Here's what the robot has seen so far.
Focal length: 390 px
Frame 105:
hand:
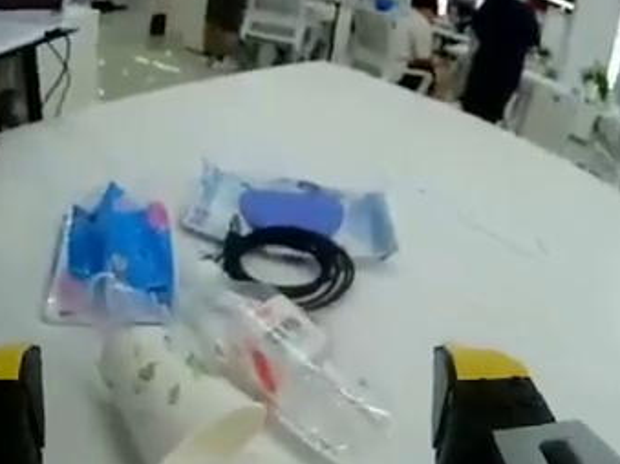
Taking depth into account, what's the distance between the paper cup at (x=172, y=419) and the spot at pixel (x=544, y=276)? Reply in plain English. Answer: The segment joining the paper cup at (x=172, y=419) and the spot at pixel (x=544, y=276) has a length of 44.8 cm.
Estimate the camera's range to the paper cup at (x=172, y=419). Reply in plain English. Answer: From the viewpoint of this photo, the paper cup at (x=172, y=419) is 15.8 cm away.
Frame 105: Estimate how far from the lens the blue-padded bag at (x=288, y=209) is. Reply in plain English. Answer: The camera depth at the blue-padded bag at (x=288, y=209) is 40.5 cm.
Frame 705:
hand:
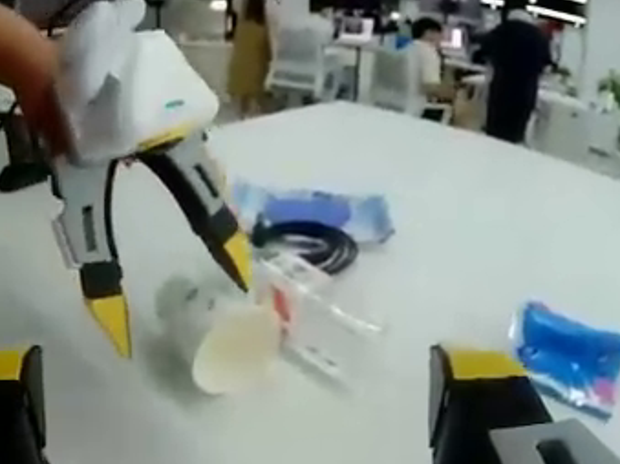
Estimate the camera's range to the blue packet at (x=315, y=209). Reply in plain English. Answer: The blue packet at (x=315, y=209) has a depth from the camera of 50.1 cm.
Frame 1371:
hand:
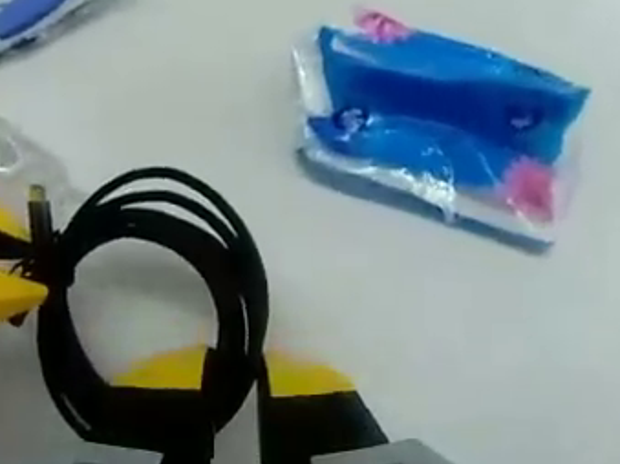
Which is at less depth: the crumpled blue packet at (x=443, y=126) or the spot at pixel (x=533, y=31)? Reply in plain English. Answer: The nearer to the camera, of the crumpled blue packet at (x=443, y=126) and the spot at pixel (x=533, y=31), is the crumpled blue packet at (x=443, y=126).
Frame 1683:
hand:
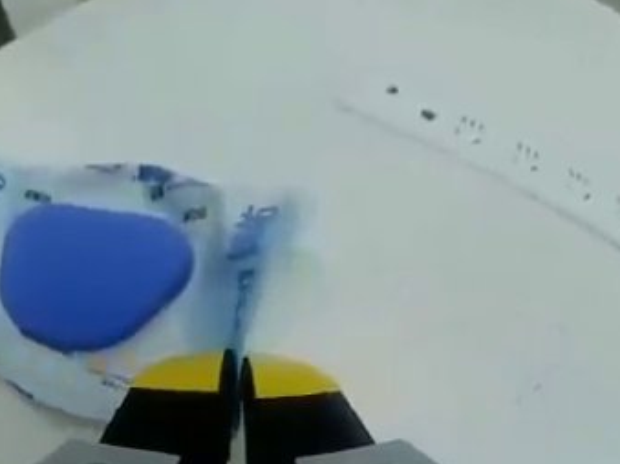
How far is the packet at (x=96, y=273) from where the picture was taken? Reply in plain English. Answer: The distance between the camera and the packet at (x=96, y=273) comes out to 14.7 cm.
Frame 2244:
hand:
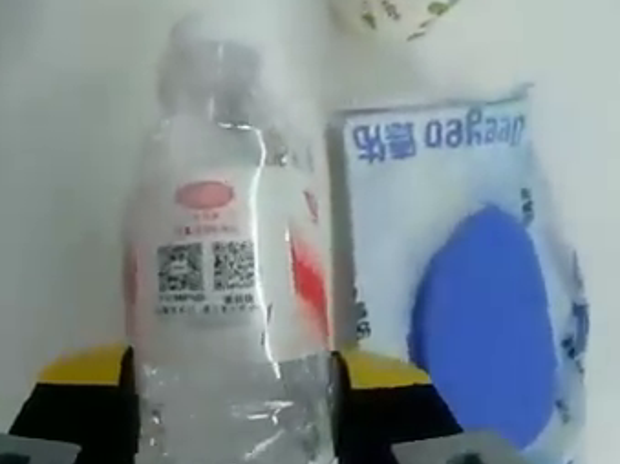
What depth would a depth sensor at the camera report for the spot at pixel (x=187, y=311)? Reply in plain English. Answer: Looking through the camera, the spot at pixel (x=187, y=311) is about 8.3 cm away.
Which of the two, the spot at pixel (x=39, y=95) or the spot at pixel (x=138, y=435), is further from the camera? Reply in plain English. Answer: Between the spot at pixel (x=39, y=95) and the spot at pixel (x=138, y=435), the more distant from the lens is the spot at pixel (x=39, y=95).
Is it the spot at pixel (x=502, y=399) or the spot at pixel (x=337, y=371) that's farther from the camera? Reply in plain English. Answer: Measured from the camera, the farther of the spot at pixel (x=502, y=399) and the spot at pixel (x=337, y=371) is the spot at pixel (x=502, y=399).
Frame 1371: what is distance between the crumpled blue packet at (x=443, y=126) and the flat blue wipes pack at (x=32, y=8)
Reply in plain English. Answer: Measured in 3D, the distance from the crumpled blue packet at (x=443, y=126) to the flat blue wipes pack at (x=32, y=8) is 34.1 cm.
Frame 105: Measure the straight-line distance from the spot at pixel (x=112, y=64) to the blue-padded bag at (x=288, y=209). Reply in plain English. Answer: A straight line from the spot at pixel (x=112, y=64) to the blue-padded bag at (x=288, y=209) would be 377.7 cm long.
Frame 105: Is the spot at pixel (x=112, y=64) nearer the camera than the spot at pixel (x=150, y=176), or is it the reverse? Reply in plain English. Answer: The spot at pixel (x=112, y=64) and the spot at pixel (x=150, y=176) differ in depth, and the closer of them is the spot at pixel (x=150, y=176).
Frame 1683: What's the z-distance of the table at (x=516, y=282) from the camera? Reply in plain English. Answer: The camera sees the table at (x=516, y=282) at a depth of 16.9 cm.
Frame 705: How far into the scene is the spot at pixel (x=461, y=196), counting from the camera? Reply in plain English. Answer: The spot at pixel (x=461, y=196) appears at a camera distance of 62.6 cm.
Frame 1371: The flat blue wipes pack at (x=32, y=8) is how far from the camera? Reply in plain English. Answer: Seen from the camera, the flat blue wipes pack at (x=32, y=8) lies at a depth of 23.1 cm.
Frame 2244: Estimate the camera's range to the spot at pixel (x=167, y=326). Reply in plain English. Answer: Along the camera's viewing axis, the spot at pixel (x=167, y=326) is 8.3 cm out.
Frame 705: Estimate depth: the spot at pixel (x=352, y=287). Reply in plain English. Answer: The spot at pixel (x=352, y=287) is at a depth of 38.8 cm.
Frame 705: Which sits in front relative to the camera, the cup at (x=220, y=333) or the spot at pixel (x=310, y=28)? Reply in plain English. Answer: Of the cup at (x=220, y=333) and the spot at pixel (x=310, y=28), the camera is closer to the cup at (x=220, y=333).
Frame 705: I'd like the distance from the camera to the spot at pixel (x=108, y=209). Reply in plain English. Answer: Relative to the camera, the spot at pixel (x=108, y=209) sits at a depth of 20.2 cm.
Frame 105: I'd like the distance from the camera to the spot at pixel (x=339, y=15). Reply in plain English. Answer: From the lens, the spot at pixel (x=339, y=15) is about 322.8 cm away.
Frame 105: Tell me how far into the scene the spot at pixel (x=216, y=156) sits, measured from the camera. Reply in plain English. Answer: The distance from the camera to the spot at pixel (x=216, y=156) is 49.4 cm.
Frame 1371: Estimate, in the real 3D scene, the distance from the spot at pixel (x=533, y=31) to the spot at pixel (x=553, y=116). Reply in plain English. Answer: The vector from the spot at pixel (x=533, y=31) to the spot at pixel (x=553, y=116) has a length of 11.5 cm.
